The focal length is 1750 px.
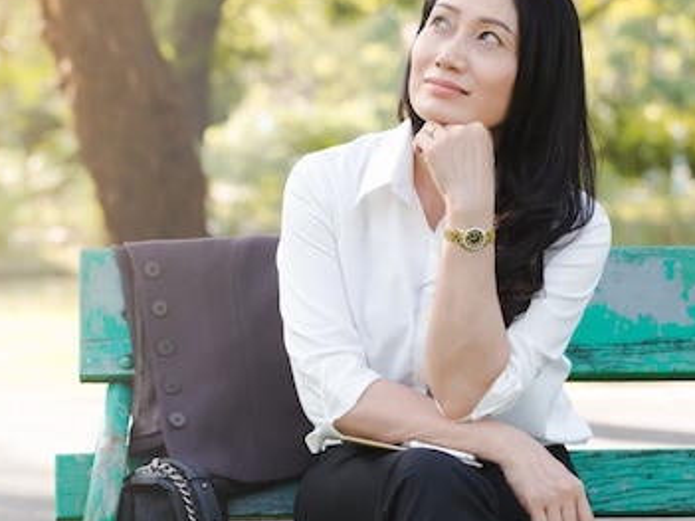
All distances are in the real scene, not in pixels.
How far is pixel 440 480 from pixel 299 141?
24681 mm

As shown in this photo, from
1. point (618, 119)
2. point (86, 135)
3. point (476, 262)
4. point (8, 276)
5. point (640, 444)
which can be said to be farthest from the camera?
point (618, 119)

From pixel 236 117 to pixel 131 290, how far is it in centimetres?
2602

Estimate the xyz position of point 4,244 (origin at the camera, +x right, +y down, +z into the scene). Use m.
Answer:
(-4.52, -0.21, 22.97)

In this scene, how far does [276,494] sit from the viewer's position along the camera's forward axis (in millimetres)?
3667

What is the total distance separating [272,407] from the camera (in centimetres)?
364

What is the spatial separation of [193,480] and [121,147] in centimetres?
745

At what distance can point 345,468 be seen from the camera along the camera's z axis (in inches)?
133

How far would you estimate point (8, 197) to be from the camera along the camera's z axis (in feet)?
75.2

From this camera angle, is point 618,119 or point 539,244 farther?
point 618,119

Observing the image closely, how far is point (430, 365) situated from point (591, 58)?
29300 millimetres

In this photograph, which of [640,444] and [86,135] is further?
[86,135]

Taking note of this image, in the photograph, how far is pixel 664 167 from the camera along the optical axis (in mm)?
40638

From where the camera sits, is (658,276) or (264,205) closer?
(658,276)

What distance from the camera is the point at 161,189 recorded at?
10.9m

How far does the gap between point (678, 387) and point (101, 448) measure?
8.03 meters

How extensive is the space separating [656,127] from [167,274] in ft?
120

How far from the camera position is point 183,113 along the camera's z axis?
431 inches

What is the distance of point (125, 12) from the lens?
1058cm

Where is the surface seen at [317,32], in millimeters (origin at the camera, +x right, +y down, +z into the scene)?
(-1071, -8175, 63060)

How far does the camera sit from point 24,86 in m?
25.4

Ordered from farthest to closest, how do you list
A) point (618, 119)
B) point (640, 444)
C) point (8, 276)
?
point (618, 119)
point (8, 276)
point (640, 444)

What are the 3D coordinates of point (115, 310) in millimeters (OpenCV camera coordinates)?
(-490, 105, 3689)
